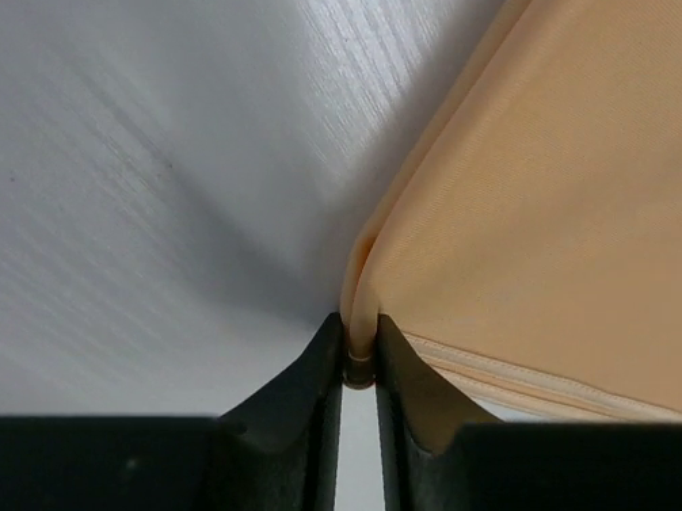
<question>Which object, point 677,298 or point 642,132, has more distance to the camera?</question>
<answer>Point 677,298</answer>
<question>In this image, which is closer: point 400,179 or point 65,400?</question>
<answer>Point 400,179</answer>
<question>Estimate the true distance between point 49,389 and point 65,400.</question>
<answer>~0.6 centimetres</answer>
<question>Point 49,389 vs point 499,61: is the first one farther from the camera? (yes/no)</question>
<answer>Yes</answer>
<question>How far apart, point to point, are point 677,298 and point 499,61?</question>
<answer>~10.8 centimetres</answer>
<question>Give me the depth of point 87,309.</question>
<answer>~13.6 centimetres</answer>
